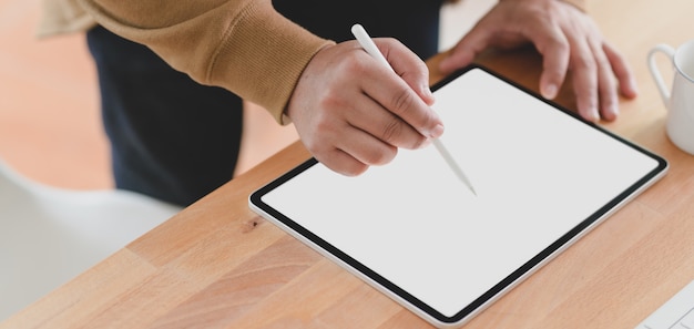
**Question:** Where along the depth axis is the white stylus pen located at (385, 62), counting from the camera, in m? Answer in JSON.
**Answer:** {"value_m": 1.18}

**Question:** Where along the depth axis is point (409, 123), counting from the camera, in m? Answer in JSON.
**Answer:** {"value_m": 1.17}

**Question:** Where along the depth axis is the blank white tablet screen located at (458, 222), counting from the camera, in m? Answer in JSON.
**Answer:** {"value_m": 1.20}

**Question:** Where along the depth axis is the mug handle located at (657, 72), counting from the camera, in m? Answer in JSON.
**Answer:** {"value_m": 1.34}

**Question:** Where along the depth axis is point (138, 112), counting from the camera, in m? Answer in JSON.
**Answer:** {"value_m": 1.61}

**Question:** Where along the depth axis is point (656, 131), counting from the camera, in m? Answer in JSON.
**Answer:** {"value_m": 1.31}

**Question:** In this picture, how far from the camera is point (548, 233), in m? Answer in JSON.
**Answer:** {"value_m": 1.19}

